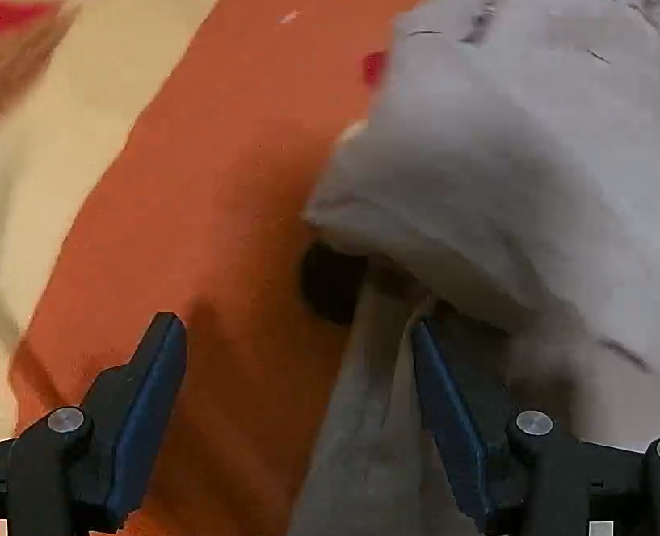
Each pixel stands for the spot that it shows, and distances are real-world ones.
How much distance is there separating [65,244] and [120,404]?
8.6cm

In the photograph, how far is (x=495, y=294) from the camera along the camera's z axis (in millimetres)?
121

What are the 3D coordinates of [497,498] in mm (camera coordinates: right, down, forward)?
(26, 36, 69)

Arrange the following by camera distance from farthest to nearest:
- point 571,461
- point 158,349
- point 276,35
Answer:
1. point 276,35
2. point 158,349
3. point 571,461

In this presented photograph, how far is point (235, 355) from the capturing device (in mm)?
141

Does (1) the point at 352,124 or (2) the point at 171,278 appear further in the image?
(1) the point at 352,124

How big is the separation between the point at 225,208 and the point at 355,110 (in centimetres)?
7.0

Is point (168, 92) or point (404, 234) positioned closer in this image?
point (404, 234)

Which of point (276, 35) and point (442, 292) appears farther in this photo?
point (276, 35)

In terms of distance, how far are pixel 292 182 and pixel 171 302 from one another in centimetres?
5.9

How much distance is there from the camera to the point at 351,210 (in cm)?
13.1

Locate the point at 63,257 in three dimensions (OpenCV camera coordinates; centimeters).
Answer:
(-8.7, -0.2, 14.7)

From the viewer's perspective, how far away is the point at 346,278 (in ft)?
0.504

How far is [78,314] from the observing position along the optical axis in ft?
0.457

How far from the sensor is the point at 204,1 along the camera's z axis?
0.224 meters

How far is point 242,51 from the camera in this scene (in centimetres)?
20.5

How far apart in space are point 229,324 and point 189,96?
0.098 m

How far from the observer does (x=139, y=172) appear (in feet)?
0.540

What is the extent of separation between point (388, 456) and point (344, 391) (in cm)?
2.1

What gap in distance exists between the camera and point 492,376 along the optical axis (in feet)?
0.308

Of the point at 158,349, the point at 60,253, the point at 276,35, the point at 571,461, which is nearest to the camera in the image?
the point at 571,461

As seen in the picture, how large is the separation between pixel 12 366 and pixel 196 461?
61mm

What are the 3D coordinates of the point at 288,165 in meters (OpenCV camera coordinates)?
(-0.015, -0.036, 0.175)
